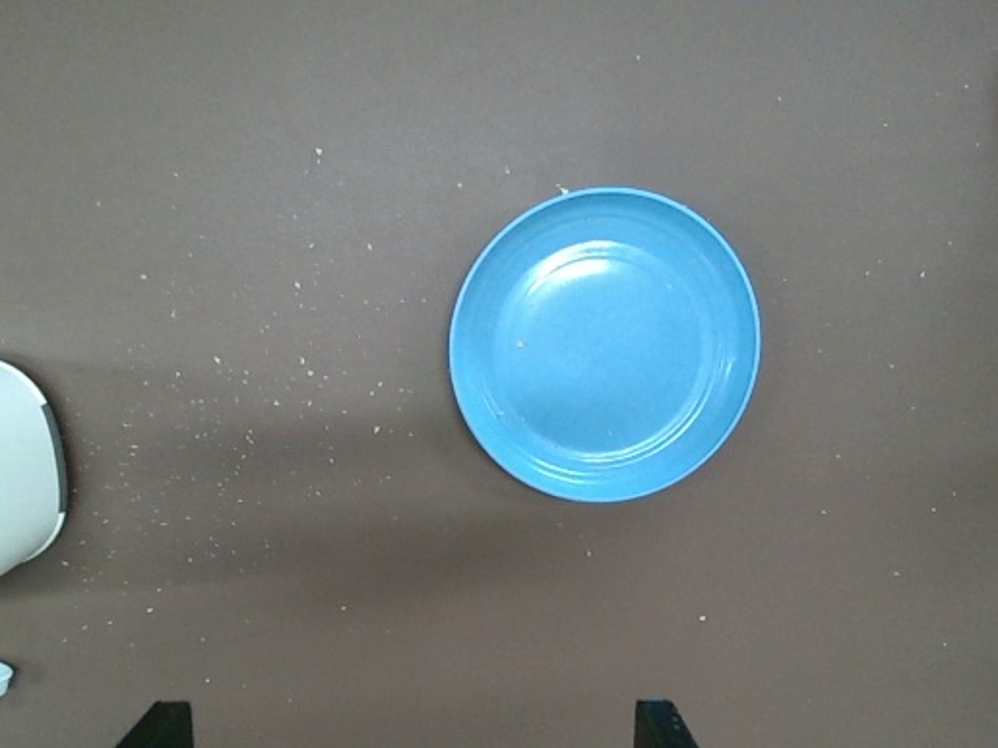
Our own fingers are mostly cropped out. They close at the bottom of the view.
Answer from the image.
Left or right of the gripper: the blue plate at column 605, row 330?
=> Right
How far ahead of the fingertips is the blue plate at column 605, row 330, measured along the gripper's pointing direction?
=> 34 centimeters
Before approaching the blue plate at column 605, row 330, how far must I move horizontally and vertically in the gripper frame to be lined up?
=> 10 centimeters right; 10 centimeters up
